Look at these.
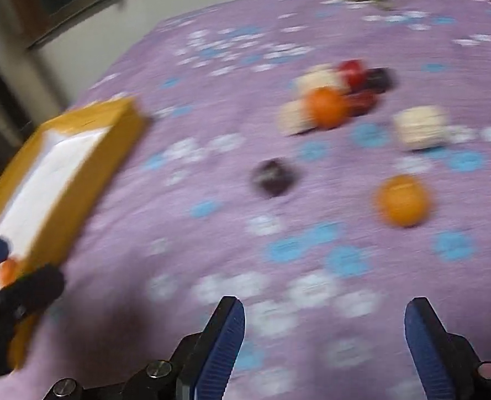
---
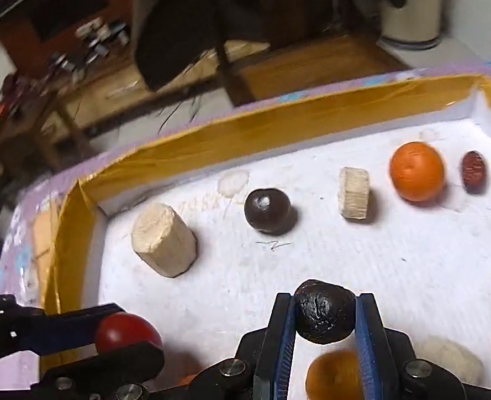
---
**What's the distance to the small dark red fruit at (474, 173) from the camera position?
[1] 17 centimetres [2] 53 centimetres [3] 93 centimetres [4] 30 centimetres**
1

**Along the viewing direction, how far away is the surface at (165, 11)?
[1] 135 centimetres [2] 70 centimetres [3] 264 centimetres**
2

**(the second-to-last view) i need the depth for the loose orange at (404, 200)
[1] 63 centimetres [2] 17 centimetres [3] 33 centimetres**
2

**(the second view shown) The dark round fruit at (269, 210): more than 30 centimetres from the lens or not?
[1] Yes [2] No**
2

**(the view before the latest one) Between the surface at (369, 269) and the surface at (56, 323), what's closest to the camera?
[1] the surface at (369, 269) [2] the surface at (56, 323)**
1

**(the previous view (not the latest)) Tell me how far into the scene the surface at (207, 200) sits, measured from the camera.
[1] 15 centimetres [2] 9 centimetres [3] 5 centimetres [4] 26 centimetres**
4

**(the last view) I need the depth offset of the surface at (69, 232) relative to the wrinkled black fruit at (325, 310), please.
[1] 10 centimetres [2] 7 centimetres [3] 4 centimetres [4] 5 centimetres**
1

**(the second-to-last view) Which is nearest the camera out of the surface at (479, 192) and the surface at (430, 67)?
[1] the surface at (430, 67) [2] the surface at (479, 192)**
2

